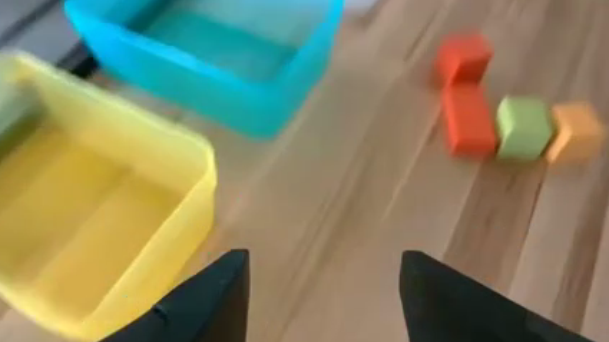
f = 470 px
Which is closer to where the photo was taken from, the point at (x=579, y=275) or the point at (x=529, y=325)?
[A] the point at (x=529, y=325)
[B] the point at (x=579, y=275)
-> [A]
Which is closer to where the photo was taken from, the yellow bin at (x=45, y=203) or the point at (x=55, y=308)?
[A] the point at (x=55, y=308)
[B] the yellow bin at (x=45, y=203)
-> [A]
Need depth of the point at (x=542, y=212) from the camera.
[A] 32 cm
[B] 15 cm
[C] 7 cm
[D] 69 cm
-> [A]
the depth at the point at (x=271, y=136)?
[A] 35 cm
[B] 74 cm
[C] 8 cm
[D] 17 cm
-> [A]
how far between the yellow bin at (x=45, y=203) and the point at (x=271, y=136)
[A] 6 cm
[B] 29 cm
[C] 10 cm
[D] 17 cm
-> [D]
